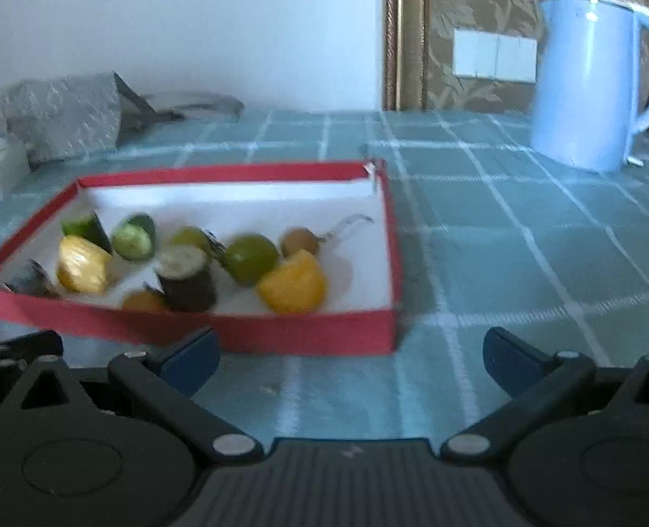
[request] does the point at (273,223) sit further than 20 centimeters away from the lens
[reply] yes
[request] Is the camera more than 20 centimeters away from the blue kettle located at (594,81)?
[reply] yes
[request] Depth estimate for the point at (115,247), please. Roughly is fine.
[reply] Somewhere near 27 centimeters.
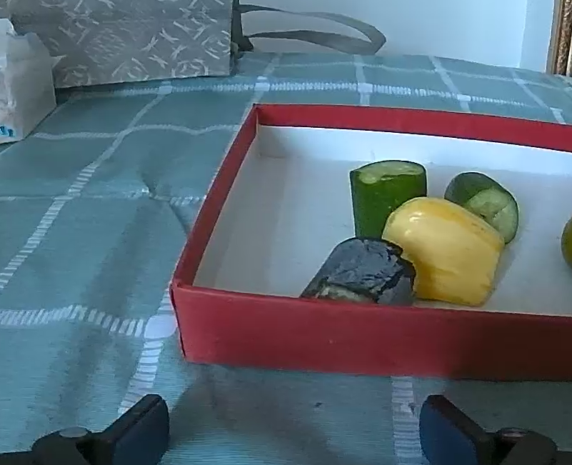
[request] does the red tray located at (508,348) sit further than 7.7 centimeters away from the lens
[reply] yes
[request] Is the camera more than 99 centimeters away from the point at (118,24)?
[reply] no
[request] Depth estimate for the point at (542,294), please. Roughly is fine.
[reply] Somewhere near 21 centimeters.
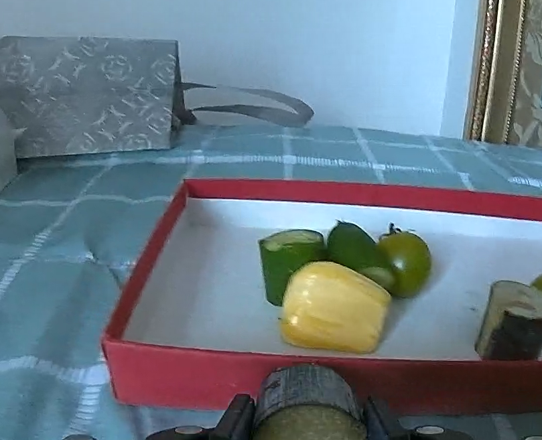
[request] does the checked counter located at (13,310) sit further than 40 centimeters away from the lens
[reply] no
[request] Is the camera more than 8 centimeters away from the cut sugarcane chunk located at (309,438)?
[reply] yes
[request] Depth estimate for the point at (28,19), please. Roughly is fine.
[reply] Somewhere near 74 centimeters.
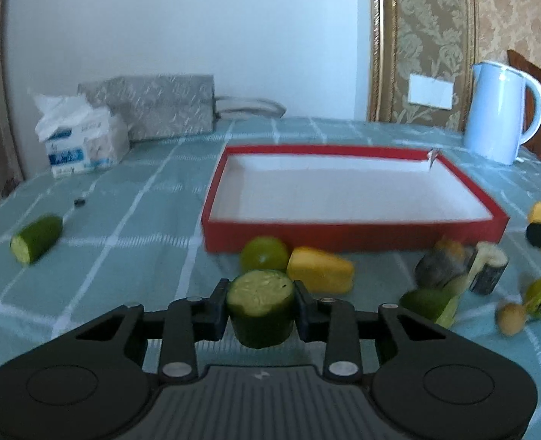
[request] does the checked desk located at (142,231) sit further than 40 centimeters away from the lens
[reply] no
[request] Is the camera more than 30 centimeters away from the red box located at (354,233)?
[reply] no
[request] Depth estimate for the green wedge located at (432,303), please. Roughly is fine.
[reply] Somewhere near 15 centimeters.
